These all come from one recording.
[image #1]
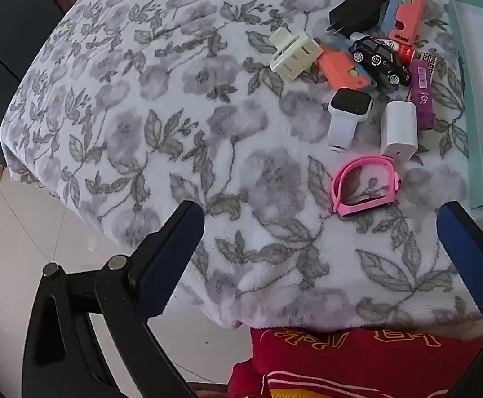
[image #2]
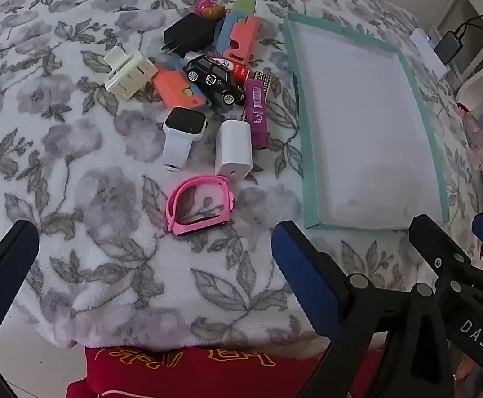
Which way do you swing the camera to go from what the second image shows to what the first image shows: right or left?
Left
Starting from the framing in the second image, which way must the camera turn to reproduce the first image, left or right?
Left
